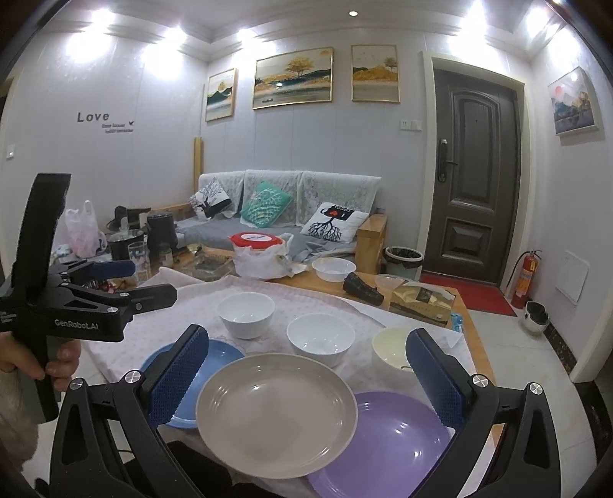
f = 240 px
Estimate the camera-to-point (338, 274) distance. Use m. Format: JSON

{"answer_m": 0.71}

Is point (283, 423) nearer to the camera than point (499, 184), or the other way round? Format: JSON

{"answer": "point (283, 423)"}

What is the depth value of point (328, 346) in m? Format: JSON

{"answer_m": 0.43}

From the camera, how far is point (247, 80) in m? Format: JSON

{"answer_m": 1.83}

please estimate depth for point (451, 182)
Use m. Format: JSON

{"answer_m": 1.69}

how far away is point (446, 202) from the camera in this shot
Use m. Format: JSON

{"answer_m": 1.76}

